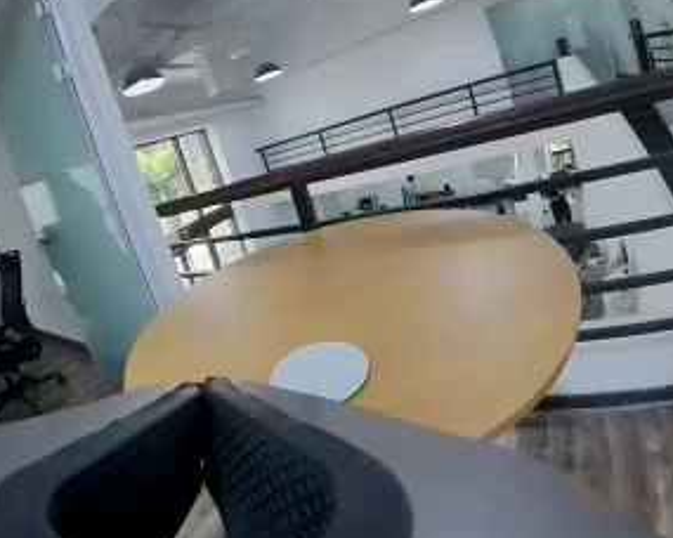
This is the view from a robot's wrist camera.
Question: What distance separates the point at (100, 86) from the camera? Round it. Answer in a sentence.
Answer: The camera sees the point at (100, 86) at a depth of 1.2 meters.

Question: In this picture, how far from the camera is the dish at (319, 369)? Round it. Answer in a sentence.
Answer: The estimated depth of the dish at (319, 369) from the camera is 0.6 meters.

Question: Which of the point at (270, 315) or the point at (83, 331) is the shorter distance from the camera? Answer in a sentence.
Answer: Of the point at (270, 315) and the point at (83, 331), the lower depth value goes to the point at (270, 315).

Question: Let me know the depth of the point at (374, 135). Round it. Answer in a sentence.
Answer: Relative to the camera, the point at (374, 135) sits at a depth of 7.2 meters.

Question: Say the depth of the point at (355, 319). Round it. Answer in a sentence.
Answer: The point at (355, 319) is at a depth of 0.7 meters.

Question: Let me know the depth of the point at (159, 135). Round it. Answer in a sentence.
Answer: Seen from the camera, the point at (159, 135) lies at a depth of 5.4 meters.

